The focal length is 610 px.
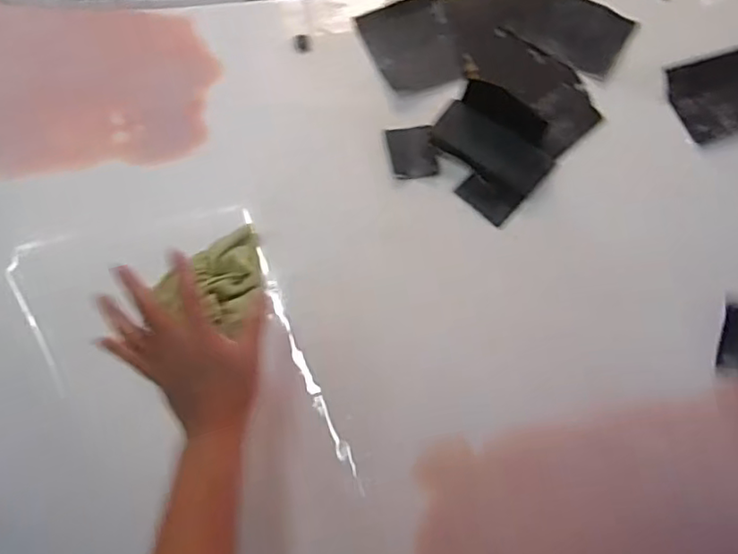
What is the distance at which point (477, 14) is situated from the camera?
31.02 inches

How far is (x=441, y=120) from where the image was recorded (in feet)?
2.357

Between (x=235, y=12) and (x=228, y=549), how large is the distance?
25.02 inches

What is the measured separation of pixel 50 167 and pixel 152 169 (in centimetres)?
11.7

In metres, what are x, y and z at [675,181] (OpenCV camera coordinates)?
(0.366, -0.115, 0.699)

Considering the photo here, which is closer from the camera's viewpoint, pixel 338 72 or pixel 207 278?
pixel 207 278

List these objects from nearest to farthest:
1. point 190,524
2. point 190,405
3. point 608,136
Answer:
1. point 190,524
2. point 190,405
3. point 608,136

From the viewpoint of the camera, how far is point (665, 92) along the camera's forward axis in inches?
29.15

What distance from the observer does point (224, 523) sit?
19.75 inches

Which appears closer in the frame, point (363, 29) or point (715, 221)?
point (715, 221)

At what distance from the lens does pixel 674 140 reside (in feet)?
2.363

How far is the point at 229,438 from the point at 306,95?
0.427m

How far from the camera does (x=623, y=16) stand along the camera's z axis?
2.615 ft

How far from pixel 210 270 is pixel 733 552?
619mm

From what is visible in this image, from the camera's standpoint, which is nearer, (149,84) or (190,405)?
(190,405)

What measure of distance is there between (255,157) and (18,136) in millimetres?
290

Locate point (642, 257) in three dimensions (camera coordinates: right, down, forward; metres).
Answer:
(0.308, -0.023, 0.664)

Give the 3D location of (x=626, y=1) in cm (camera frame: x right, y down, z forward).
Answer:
(35.7, -38.2, 81.0)

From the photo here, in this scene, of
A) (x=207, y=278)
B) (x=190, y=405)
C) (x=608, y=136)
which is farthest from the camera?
(x=608, y=136)

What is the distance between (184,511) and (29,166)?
0.481 metres

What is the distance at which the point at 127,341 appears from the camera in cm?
56.4

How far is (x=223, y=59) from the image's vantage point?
2.545 ft

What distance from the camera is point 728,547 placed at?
0.619 m
